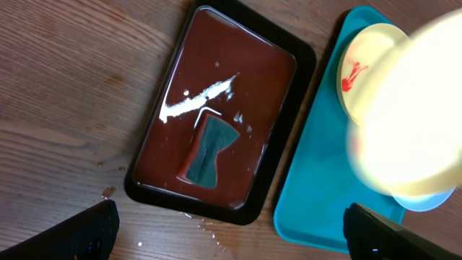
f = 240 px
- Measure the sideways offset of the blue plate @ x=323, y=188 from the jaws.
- Right by 16.1 centimetres
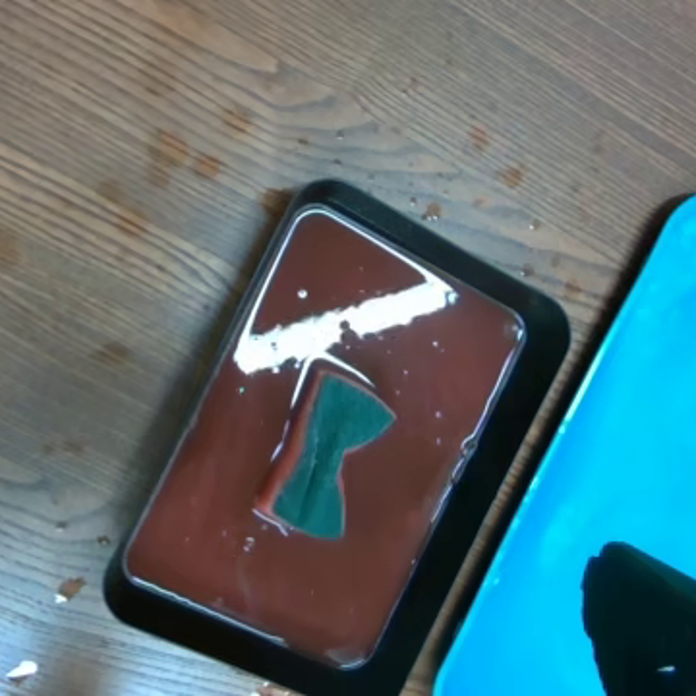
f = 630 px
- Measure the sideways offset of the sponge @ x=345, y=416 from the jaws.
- Right by 3.5 centimetres
